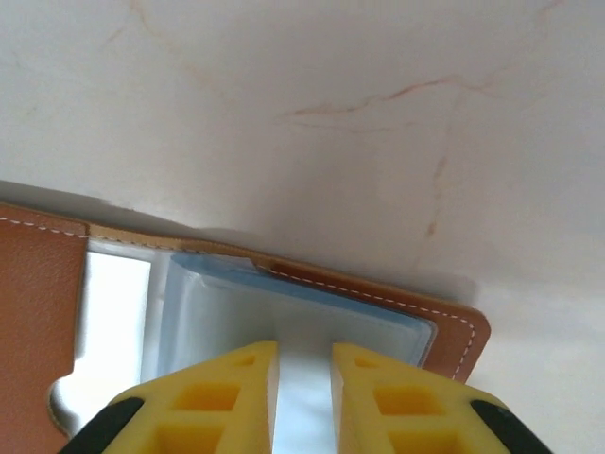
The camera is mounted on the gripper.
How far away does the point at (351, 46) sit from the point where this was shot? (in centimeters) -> 7.9
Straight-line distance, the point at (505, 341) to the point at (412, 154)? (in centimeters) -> 6.5
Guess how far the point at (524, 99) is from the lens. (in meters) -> 0.084
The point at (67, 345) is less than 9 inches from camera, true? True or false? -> True.
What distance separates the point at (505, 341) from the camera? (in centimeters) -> 10.9
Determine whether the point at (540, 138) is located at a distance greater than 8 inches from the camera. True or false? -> False.
